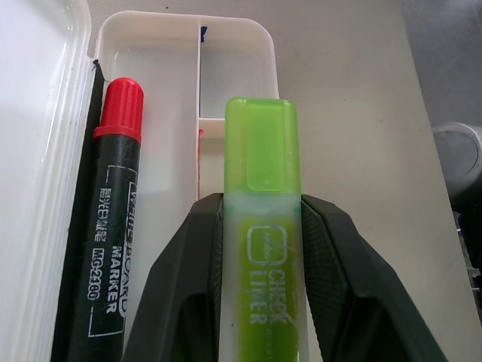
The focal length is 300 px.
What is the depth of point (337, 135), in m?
0.160
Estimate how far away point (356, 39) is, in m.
0.184
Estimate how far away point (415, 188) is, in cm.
15.4
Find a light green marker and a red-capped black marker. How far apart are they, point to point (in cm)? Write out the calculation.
Light green marker: at (263, 227), depth: about 8.8 cm
Red-capped black marker: at (109, 227), depth: about 11.8 cm
Difference in the image plane: about 5.9 cm
Depth difference = 11.8 - 8.8 = 3.0 cm
Straight-line distance = sqrt(difference in the image plane^2 + depth difference^2) = sqrt(5.9^2 + 3.0^2) = 6.6 cm
